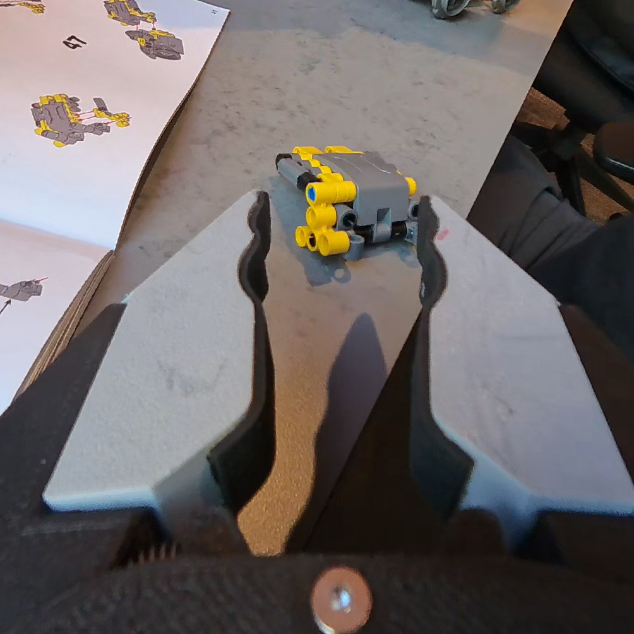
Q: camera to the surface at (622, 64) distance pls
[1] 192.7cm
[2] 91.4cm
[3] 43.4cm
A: [2]
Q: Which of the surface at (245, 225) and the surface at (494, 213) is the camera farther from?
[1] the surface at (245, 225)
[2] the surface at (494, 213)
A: [2]
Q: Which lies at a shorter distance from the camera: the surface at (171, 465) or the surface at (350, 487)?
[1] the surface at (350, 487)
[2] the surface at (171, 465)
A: [2]
